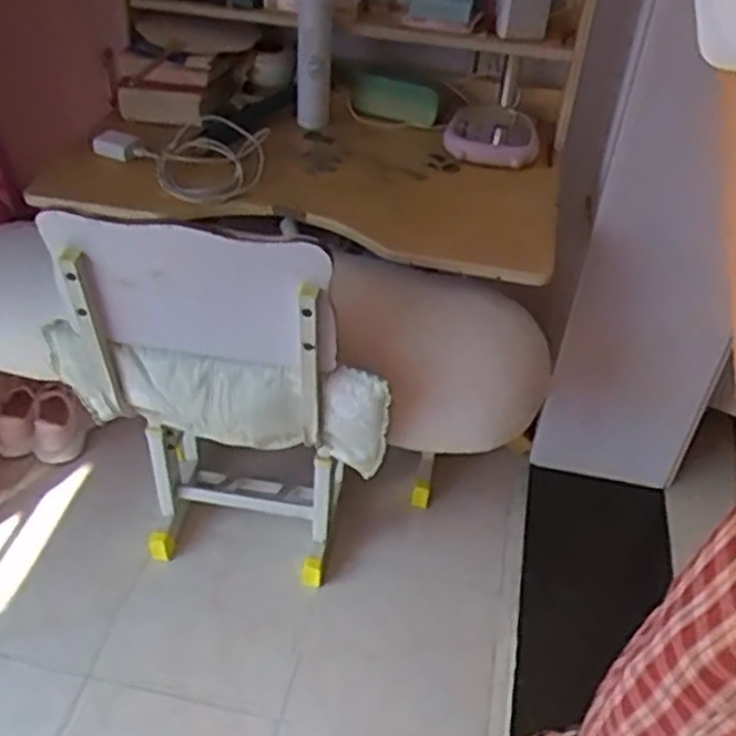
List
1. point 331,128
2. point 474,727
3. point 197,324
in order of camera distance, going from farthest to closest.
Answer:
point 331,128 → point 474,727 → point 197,324

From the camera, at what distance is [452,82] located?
54.19 inches

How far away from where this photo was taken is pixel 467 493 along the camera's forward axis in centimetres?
151.5

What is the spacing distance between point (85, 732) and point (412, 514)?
632mm

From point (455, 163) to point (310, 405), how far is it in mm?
475

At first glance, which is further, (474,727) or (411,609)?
(411,609)

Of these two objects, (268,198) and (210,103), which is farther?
(210,103)

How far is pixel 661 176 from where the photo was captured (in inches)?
47.57

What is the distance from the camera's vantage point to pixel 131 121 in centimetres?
125.4

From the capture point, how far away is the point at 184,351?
1.023m

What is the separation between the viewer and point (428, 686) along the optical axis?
1254 mm

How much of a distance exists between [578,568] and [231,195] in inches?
33.72

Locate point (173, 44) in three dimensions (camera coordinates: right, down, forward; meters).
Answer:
(-0.305, -0.506, 1.275)

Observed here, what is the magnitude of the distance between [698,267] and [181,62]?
35.17 inches

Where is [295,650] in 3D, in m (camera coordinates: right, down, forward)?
(-0.113, 0.438, 1.268)

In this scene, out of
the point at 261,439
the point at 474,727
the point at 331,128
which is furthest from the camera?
the point at 331,128

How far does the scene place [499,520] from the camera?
1.474m

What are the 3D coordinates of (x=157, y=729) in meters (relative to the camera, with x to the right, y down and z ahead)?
(-0.300, 0.517, 1.168)

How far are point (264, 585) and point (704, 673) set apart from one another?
881 millimetres

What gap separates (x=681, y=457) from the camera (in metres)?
1.471

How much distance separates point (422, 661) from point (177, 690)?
37.4 cm

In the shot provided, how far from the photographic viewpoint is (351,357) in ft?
3.214
